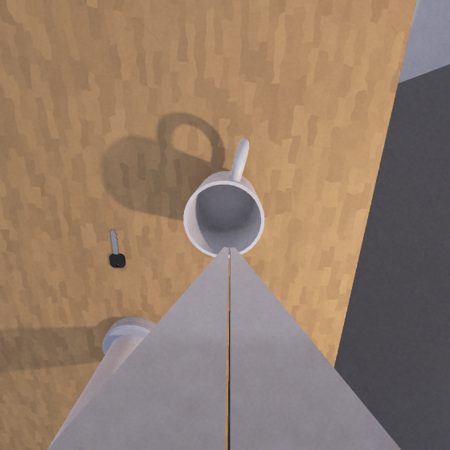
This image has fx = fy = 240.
Give me the in-plane correction for aiming the gripper at the key. Answer in a sentence.
Answer:
To center the key on the tool axis, the gripper moves 0.148 m to the left and 0.080 m down.
In this wrist-cam shot, is pixel (267, 130) right of the fingers? Return a boolean.
Answer:
True
Is the gripper going to be short of the mug even after moving 0.07 m in the direction it points? Return a boolean.
Answer:
True
Looking at this frame, how far are the fingertips from pixel (318, 239)? Answer in a sentence.
Answer:
Right now, pixel (318, 239) is 0.212 m from the gripper tips.
In this picture, pixel (85, 281) is left of the gripper or right? Answer in a sentence.
Answer:
The lateral correction needed for pixel (85, 281) is to the left.
